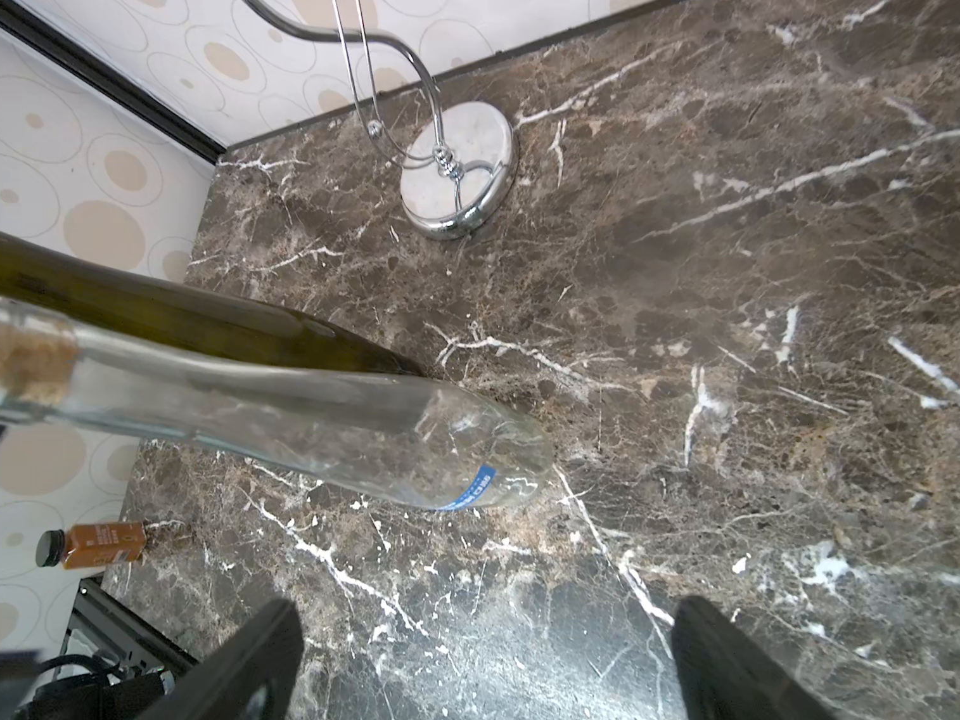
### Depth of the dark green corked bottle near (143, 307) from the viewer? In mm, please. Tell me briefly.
Its depth is about 238 millimetres.

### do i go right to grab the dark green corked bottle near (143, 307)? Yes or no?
no

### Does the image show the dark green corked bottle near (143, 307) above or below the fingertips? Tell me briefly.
The dark green corked bottle near (143, 307) appears above the fingertips in the image.

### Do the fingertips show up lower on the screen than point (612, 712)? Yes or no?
No.

